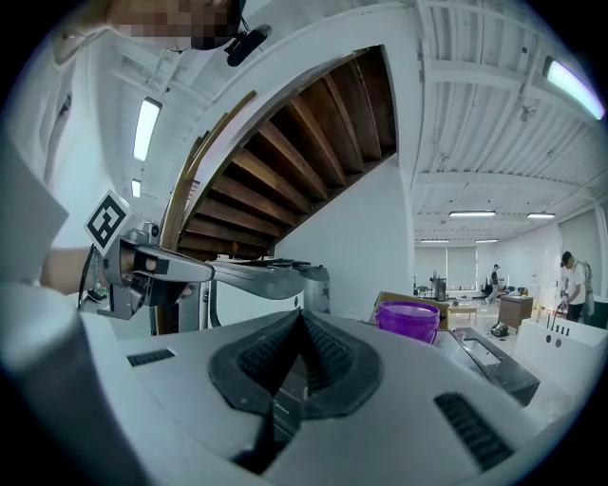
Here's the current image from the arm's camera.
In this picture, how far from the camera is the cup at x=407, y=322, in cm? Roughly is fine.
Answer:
Close to 26 cm.
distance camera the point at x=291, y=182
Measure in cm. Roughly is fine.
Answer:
146 cm, roughly.
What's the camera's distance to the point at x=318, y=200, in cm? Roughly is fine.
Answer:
185 cm.
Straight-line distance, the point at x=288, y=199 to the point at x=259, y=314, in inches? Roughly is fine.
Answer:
About 50 in apart.
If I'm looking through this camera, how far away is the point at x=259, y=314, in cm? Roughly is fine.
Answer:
The camera is 53 cm from the point at x=259, y=314.
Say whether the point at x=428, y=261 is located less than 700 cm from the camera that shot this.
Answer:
yes
